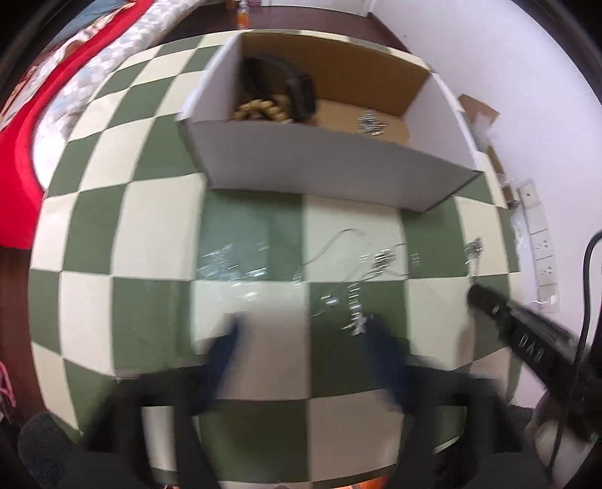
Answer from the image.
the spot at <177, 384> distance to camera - 6.2 cm
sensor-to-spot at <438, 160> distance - 10.7 cm
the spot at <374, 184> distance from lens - 14.5 cm
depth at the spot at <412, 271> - 16.2 cm
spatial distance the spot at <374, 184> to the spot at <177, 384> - 15.4 cm
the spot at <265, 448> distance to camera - 11.9 cm
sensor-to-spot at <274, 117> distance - 15.9 cm
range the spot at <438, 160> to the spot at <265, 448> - 21.7 cm
